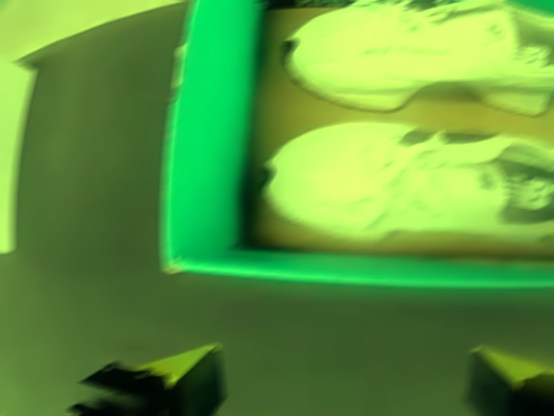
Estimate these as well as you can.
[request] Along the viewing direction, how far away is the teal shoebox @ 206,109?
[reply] 0.251m
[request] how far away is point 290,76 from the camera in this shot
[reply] 0.351m
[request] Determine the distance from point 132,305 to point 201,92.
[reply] 0.275m
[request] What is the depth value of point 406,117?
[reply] 0.325m
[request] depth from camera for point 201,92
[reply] 0.240m
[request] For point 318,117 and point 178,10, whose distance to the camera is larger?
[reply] point 178,10
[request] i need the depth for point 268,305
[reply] 0.353m
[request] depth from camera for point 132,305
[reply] 0.389m
